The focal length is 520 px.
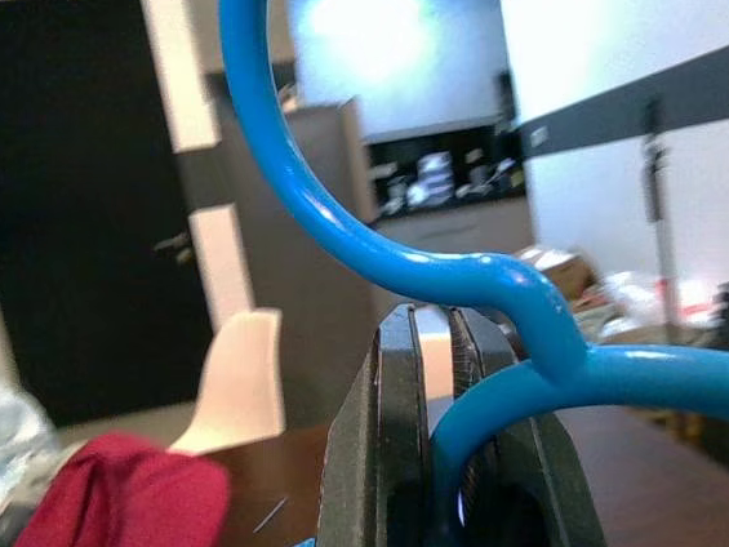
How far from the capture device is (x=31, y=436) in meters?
0.45

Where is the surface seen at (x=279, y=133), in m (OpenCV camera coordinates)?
(-0.011, -0.019, 0.070)

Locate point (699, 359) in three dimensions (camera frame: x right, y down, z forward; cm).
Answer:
(3.8, 1.0, 5.9)

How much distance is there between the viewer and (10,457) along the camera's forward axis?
16.48 inches

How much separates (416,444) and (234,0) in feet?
0.20

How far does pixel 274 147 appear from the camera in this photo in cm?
6.9

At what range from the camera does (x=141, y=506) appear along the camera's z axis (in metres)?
0.30

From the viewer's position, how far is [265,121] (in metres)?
0.07

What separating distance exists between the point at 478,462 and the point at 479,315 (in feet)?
0.10

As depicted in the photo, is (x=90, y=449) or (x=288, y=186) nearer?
(x=288, y=186)

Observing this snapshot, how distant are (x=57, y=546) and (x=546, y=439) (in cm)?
28.2

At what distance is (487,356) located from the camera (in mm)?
80

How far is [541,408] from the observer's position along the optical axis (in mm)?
63

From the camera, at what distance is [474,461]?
0.225 feet

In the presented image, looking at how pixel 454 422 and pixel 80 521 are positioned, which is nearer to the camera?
pixel 454 422

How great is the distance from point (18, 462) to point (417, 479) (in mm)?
463

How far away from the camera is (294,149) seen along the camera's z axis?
71mm

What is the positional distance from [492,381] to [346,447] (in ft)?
0.07

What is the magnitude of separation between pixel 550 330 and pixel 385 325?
3.9cm

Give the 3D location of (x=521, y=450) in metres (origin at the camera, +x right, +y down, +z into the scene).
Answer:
(0.019, 0.022, 0.065)
